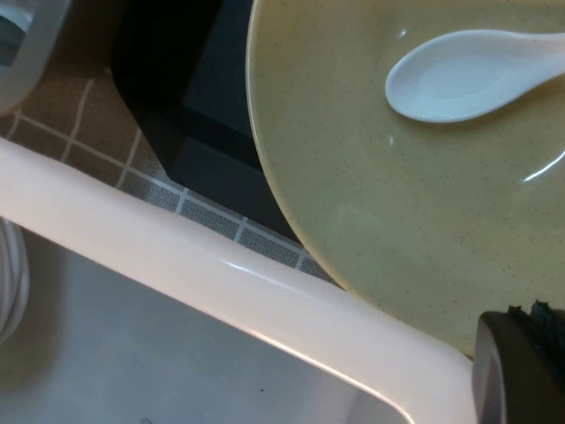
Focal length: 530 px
Q: At what distance from the camera does the white spoon at (471,82) appear, in centimeters? Leave out the unit.
A: 24.3
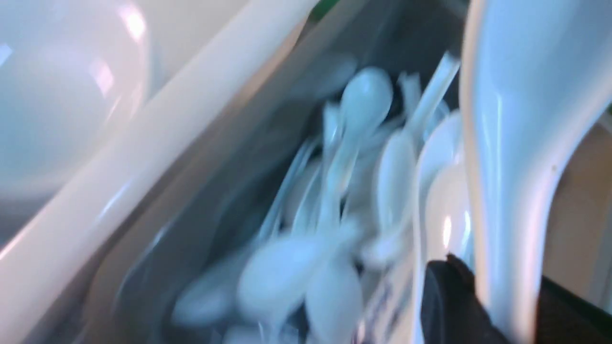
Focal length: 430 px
Q: At what distance from the camera does pixel (354,292) appear, in centimeters? Leave out the unit.
A: 27.3
